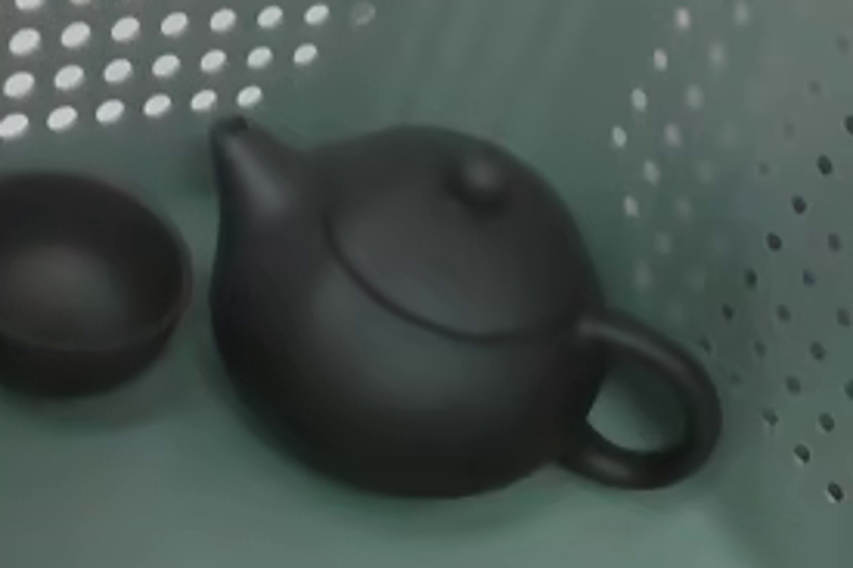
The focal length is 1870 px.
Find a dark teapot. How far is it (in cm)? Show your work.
Location: (417, 327)
Edge pixels: (466, 138), (466, 491)
Size in pixels = 491 − 138 = 353 px
Actual size ≈ 7.1 cm
Distance = focal length × actual size / size in pixels = 1870 × 7.1 / 353 = 37.6 cm
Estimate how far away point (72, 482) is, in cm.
36.4
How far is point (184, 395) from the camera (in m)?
0.38
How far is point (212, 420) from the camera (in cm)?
38.2
